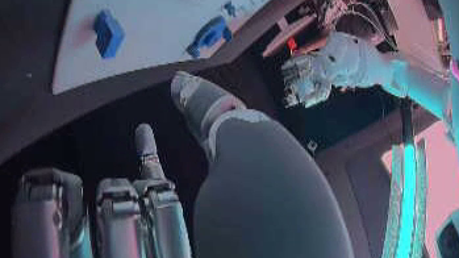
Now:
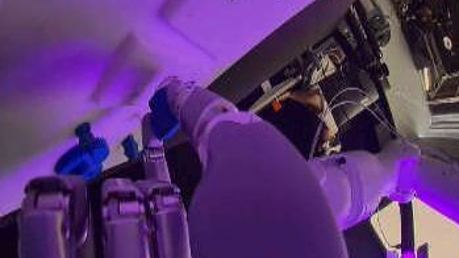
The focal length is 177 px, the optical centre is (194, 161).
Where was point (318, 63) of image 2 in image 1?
[332, 3]
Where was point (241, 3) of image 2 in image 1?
out of view
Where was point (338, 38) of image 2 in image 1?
out of view
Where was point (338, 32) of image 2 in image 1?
out of view
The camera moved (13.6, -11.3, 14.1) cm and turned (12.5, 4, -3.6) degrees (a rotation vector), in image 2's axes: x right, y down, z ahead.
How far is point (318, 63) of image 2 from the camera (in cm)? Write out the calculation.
Same point in image 1: (332, 3)
Lens distortion: too large to triangulate
Depth ≈ 90.9 cm
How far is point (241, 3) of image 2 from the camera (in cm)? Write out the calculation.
Same point in image 1: out of view, so can't triangulate
Depth ≈ 10.1 cm
